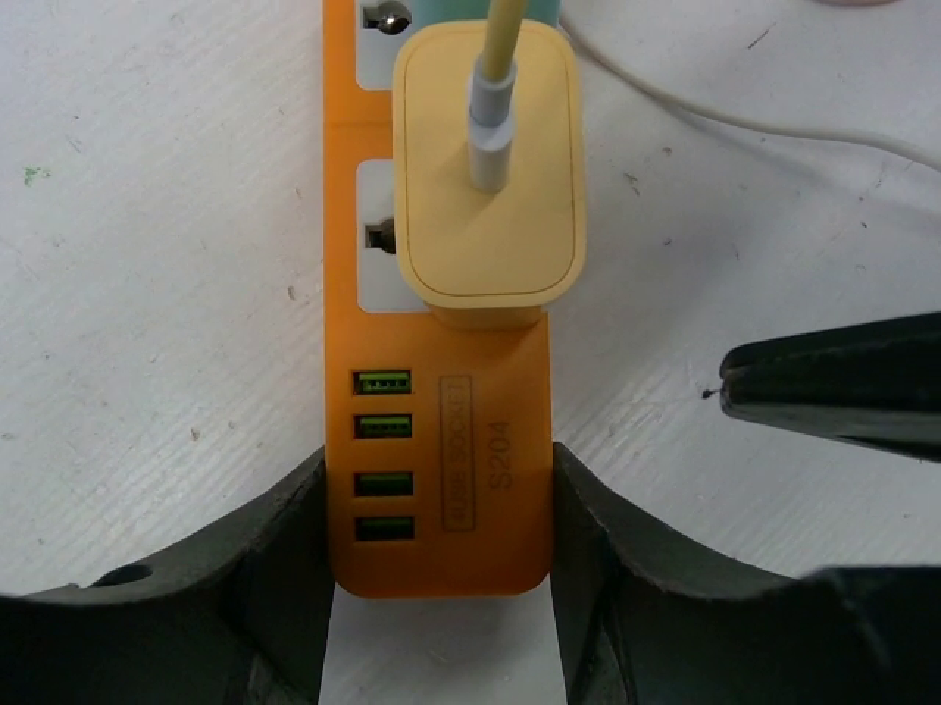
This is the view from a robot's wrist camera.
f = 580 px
What direction should the gripper shift laterally to get farther from the orange power strip at (522, 441)?
1. left
2. right
1.
camera-relative depth of the yellow plug at (441, 191) versus the orange power strip at (522, 441): closer or farther?
1. farther
2. closer
2.
Is the yellow plug at (441, 191) down or up from the orange power strip at (522, 441), going by the image?
1. up
2. down
1.
